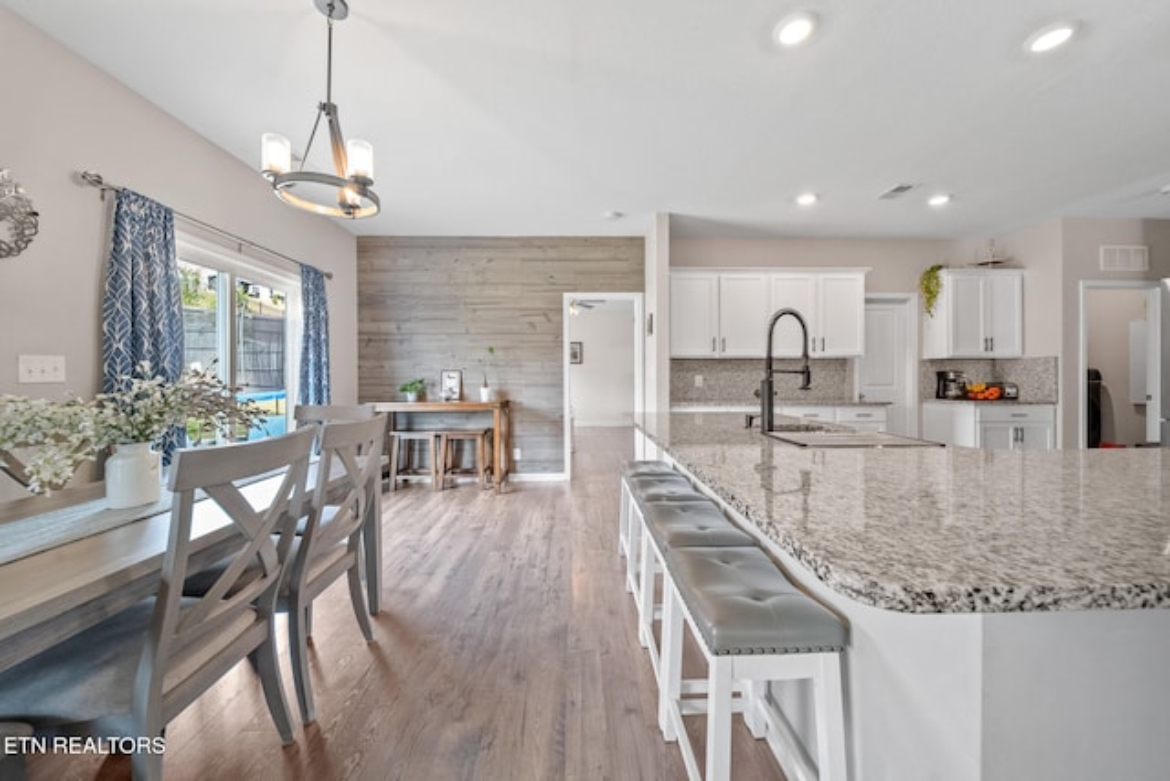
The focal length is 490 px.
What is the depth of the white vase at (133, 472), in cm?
155.2
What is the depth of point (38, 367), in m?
2.135
